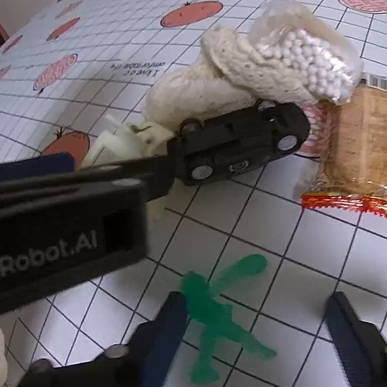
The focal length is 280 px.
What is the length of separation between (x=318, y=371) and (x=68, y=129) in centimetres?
25.2

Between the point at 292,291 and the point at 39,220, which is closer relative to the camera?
the point at 39,220

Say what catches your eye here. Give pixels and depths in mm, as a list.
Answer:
- gridded tablecloth (294, 249): 126 mm

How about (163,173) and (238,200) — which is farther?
(238,200)

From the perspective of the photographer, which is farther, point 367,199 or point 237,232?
point 237,232

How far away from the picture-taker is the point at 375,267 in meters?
0.11

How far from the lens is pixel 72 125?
0.747ft

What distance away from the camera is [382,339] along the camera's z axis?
0.07m

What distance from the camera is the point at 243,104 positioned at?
147 mm

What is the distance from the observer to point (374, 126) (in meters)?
0.12

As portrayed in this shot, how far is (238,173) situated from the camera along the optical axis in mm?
146

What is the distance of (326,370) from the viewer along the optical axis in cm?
9.5

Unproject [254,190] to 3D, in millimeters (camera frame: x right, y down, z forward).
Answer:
(32, -2, 147)

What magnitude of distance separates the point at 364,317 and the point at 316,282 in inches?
1.16

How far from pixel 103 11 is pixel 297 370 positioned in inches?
20.23

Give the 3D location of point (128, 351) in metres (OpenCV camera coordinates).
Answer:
(-0.022, 0.047, 0.074)

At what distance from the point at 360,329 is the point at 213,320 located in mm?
69

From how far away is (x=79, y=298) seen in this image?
5.89 inches
